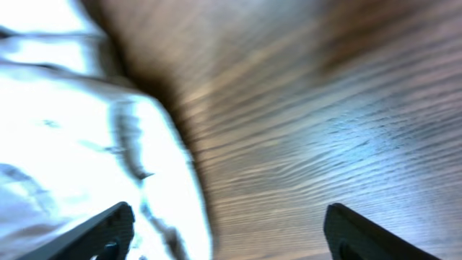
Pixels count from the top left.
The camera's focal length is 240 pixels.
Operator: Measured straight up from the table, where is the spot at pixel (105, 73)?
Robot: 2.3 cm
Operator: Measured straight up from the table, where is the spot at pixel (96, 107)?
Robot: 4.0 cm
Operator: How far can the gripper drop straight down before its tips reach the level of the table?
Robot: 6.7 cm
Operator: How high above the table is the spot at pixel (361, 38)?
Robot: 0.0 cm
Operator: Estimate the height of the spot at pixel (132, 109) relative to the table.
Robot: 2.6 cm
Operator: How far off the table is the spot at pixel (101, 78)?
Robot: 2.7 cm
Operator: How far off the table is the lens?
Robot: 12.4 cm
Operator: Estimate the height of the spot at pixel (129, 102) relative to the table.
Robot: 2.8 cm
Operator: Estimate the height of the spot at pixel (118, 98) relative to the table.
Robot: 3.2 cm
